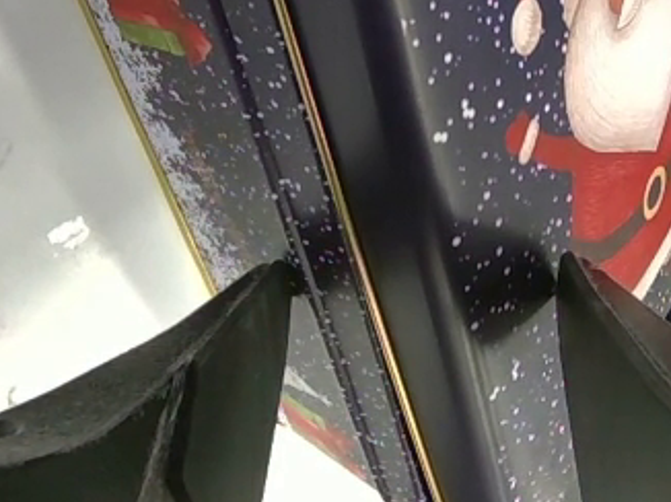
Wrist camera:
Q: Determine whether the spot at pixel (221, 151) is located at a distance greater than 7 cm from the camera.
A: yes
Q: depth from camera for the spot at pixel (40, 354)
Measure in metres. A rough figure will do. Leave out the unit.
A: 0.17
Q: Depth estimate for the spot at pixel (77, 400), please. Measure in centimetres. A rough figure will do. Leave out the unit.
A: 9
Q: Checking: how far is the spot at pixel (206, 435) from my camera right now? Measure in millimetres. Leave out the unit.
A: 99
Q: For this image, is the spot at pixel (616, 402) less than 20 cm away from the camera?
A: yes
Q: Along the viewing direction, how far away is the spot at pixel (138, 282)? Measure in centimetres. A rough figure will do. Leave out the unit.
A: 18
